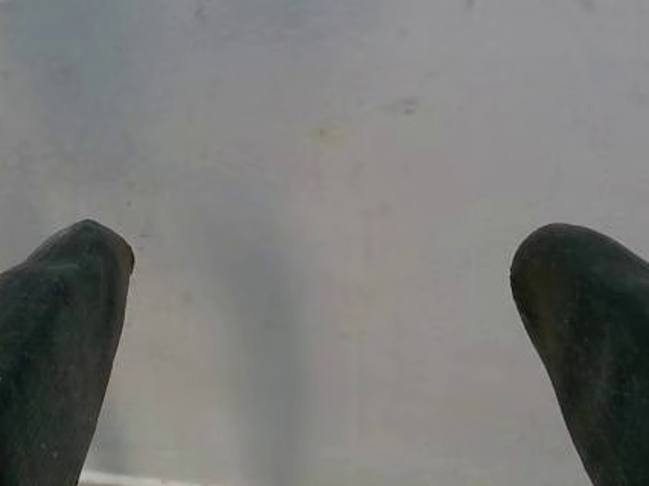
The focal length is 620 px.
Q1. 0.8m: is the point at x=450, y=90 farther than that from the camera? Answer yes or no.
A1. No

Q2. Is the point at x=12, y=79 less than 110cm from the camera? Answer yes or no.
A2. Yes

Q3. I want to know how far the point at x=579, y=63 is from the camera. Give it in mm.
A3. 510mm

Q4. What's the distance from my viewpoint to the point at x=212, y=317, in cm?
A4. 72cm

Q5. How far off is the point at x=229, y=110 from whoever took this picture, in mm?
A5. 564mm

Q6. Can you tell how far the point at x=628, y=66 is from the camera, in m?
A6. 0.51m

